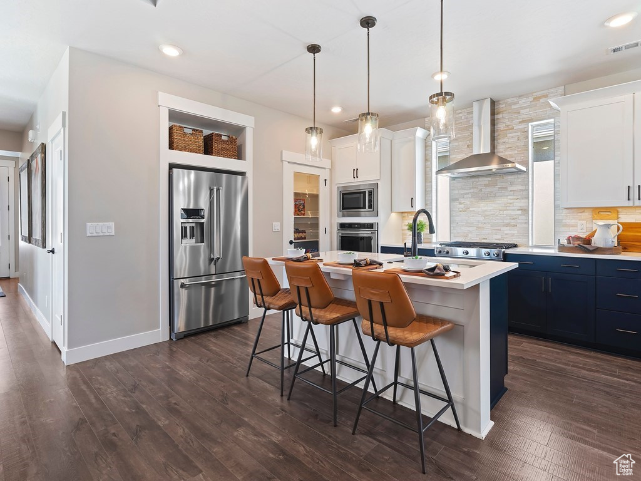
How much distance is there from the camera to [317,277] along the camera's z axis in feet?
6.88

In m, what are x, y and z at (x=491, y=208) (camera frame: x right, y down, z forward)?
(2.22, -0.42, 4.42)

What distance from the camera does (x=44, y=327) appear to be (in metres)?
3.95

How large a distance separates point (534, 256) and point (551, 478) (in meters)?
2.41

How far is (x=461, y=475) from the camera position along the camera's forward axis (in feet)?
5.38

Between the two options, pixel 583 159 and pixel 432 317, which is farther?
pixel 583 159

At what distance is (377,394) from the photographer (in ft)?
6.39

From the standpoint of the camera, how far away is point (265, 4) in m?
2.43

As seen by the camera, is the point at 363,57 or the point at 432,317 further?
the point at 363,57

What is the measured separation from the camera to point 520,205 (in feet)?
13.7

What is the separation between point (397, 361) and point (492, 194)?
3153 millimetres

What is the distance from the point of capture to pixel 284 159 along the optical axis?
4.65 meters

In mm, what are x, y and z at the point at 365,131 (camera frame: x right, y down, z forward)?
(335, -818, 2547)

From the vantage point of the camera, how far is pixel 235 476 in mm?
1658

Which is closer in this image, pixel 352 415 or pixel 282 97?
pixel 352 415

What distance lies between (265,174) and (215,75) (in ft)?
4.25

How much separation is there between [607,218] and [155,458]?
453 centimetres

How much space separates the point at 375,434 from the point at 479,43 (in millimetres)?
3164

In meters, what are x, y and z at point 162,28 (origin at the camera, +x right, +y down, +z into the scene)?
(-1.26, -1.69, 2.71)

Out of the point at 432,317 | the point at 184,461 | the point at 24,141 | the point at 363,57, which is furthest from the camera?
the point at 24,141

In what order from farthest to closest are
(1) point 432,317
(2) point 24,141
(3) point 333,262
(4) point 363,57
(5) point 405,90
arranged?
(2) point 24,141 > (5) point 405,90 > (4) point 363,57 > (3) point 333,262 > (1) point 432,317

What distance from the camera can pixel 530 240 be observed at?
4121 millimetres

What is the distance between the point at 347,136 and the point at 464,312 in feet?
12.1
